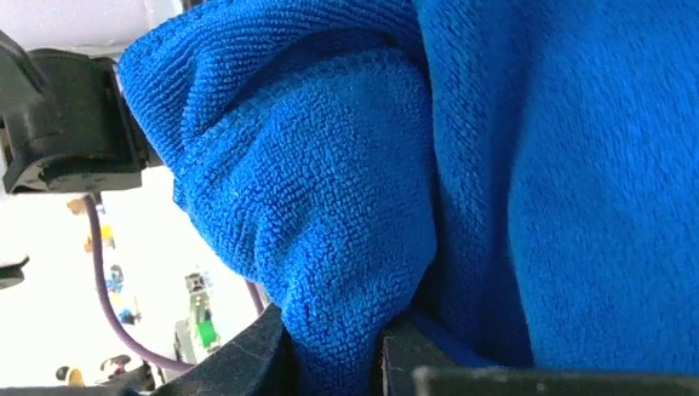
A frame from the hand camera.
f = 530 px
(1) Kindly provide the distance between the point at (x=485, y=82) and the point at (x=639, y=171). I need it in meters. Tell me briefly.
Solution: I get 0.035 m.
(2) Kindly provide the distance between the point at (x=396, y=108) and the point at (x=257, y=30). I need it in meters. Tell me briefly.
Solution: I get 0.032 m.
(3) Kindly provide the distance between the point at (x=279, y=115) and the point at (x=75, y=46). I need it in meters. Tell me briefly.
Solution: I get 0.658 m.
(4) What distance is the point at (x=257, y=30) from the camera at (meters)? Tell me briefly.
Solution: Close to 0.107 m.
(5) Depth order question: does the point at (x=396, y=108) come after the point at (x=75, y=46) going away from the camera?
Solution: no
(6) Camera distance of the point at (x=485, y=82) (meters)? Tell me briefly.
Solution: The point at (x=485, y=82) sits about 0.110 m away.
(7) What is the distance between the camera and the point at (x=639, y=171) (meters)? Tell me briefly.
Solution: Somewhere near 0.094 m.
